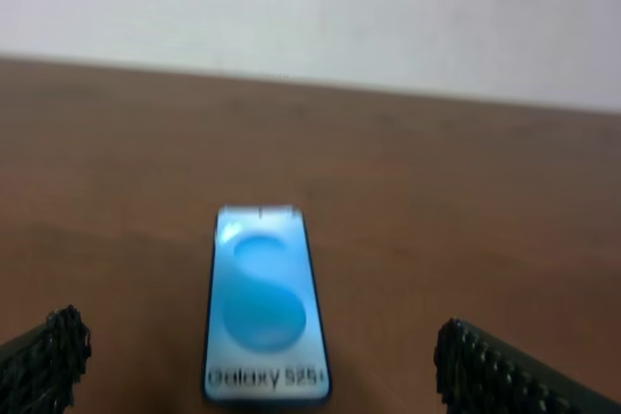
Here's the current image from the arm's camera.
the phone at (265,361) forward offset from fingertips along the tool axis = 9 cm
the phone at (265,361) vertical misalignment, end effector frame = 11 cm down
